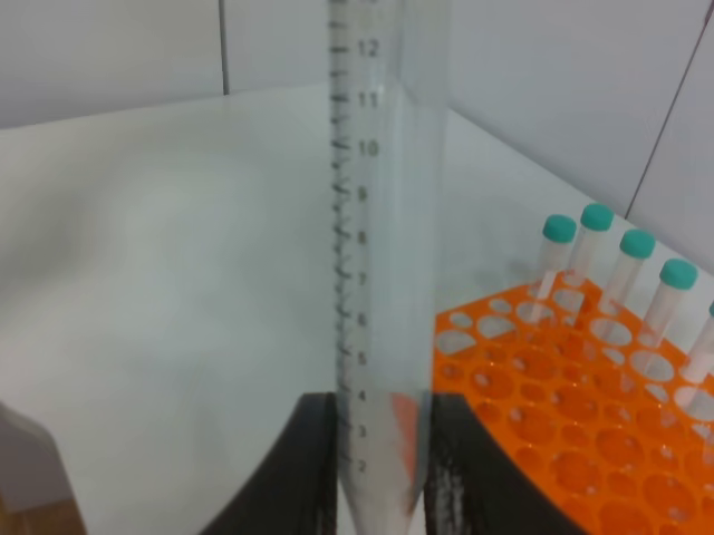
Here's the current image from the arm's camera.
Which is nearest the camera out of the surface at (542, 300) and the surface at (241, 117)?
the surface at (542, 300)
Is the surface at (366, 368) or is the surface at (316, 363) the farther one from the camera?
the surface at (316, 363)
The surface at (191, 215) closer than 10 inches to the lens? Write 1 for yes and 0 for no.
0
